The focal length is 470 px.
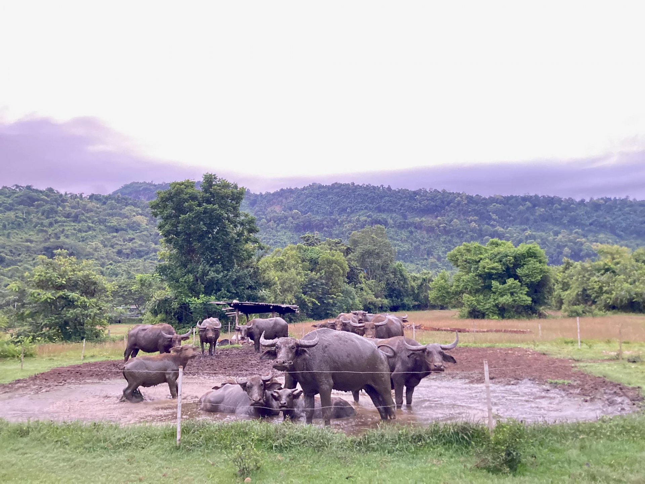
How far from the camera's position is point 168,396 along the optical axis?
1411 centimetres

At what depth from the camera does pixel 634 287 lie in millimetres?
40875

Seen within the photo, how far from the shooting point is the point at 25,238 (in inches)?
2864

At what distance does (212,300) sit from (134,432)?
23490mm

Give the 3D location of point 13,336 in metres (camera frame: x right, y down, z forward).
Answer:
(-16.91, 5.18, 25.89)

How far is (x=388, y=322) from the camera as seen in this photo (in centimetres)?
2023

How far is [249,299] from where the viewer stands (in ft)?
121

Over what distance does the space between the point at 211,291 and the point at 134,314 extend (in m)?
28.3

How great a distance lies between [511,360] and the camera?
19.2 meters

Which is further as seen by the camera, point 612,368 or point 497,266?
point 497,266

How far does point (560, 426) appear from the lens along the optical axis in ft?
28.3

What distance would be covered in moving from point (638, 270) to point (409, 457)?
4559 cm

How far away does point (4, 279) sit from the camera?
51750 mm

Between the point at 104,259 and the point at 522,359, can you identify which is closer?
the point at 522,359

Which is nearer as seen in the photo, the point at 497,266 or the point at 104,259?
the point at 497,266

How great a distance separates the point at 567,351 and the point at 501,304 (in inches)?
1008

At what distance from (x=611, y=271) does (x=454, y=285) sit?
15.1m

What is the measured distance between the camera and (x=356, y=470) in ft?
24.1

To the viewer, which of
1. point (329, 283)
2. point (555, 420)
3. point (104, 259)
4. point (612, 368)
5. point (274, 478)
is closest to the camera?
point (274, 478)

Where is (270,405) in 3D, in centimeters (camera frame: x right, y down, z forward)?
(-121, 379, 1100)

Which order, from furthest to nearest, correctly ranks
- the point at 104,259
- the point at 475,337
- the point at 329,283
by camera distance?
1. the point at 104,259
2. the point at 329,283
3. the point at 475,337

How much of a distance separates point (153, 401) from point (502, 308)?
40.8m

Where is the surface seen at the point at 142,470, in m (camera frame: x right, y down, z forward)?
(-2.85, 3.62, 7.48)
